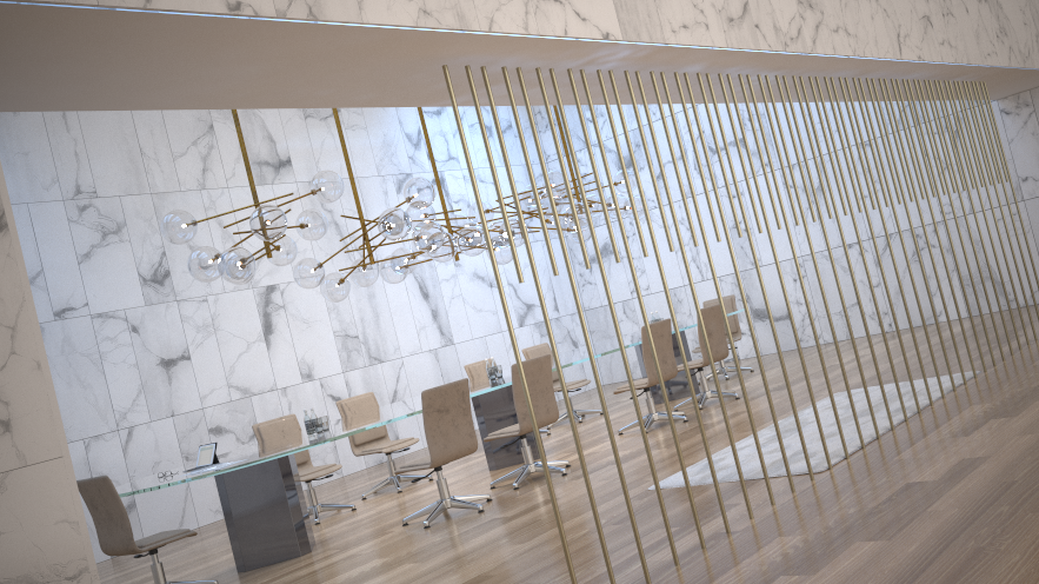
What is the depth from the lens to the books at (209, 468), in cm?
745.4
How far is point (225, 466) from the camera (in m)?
7.389
